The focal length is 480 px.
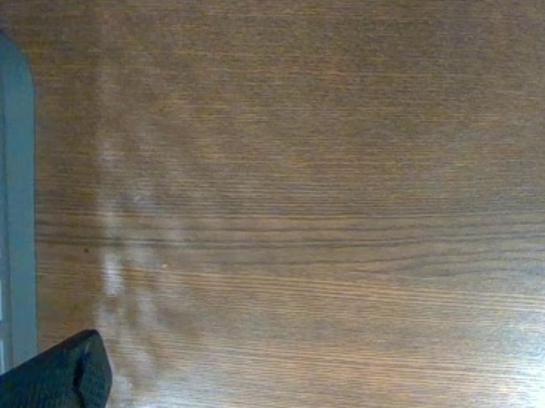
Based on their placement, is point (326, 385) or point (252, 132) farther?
point (326, 385)

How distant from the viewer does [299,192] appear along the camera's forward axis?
0.288 m

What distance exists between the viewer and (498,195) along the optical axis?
26.0cm

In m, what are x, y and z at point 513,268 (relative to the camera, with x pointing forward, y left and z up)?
(0.267, -0.142, -0.038)

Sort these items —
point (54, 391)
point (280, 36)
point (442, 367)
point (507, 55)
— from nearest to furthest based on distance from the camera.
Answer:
point (54, 391), point (507, 55), point (280, 36), point (442, 367)

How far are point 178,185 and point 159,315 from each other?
3.46 inches

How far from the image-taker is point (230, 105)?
28.6 cm

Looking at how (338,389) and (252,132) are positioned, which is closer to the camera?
(252,132)

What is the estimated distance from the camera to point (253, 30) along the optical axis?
27.3 cm

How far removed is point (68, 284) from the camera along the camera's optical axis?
337 millimetres

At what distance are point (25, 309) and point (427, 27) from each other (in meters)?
0.302

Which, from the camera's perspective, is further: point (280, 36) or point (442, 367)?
point (442, 367)

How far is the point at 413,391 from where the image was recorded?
11.77 inches

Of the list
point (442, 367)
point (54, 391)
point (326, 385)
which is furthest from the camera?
point (326, 385)

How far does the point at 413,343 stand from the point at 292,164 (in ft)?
0.438

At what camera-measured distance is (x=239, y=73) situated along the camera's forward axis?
0.280 metres

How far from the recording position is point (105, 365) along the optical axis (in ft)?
0.342

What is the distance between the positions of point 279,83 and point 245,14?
0.043 m

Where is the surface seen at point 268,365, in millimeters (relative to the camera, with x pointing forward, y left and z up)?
(318, 1, -104)

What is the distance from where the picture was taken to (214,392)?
1.088ft

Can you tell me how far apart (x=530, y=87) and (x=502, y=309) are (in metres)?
0.132

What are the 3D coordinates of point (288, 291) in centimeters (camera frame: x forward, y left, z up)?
(30.3, -1.1, -5.4)

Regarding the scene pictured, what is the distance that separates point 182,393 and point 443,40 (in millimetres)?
278
